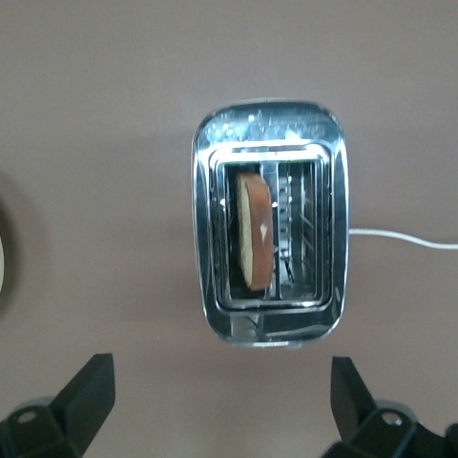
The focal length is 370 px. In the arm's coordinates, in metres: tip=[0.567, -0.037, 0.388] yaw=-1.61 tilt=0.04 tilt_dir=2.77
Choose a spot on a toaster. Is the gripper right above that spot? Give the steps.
Toaster: pixel (273, 320)
Going straight down, the gripper lands at: (240, 260)
Error right in the picture ≈ 0.033 m
Error up in the picture ≈ -0.066 m
Picture right, in the arm's axes = (cos(yaw), sin(yaw)) = (cos(-1.61), sin(-1.61)) = (-0.039, -0.999)
Picture up, in the arm's axes = (-sin(yaw), cos(yaw)) = (0.999, -0.039)
Move = error right × picture right + error up × picture up = 0.033 × (-0.039, -0.999) + (-0.066) × (0.999, -0.039) = (-0.067, -0.030) m
Goal = tip + move = (0.567, -0.037) + (-0.067, -0.030) = (0.500, -0.067) m
Distance to move = √((-0.067)² + (-0.030)²) = 0.073 m
Lined up (within 0.02 m)? 0.073 ≥ 0.02, so no
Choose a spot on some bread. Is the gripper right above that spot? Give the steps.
Bread: pixel (255, 244)
Going straight down, the gripper lands at: (240, 260)
Error right in the picture ≈ 0.014 m
Error up in the picture ≈ 0.025 m
Picture right, in the arm's axes = (cos(yaw), sin(yaw)) = (cos(-1.61), sin(-1.61)) = (-0.039, -0.999)
Picture up, in the arm's axes = (-sin(yaw), cos(yaw)) = (0.999, -0.039)
Move = error right × picture right + error up × picture up = 0.014 × (-0.039, -0.999) + 0.025 × (0.999, -0.039) = (0.024, -0.015) m
Goal = tip + move = (0.567, -0.037) + (0.024, -0.015) = (0.591, -0.052) m
Distance to move = √(0.024² + (-0.015)²) = 0.028 m
Lined up (within 0.02 m)? 0.028 ≥ 0.02, so no
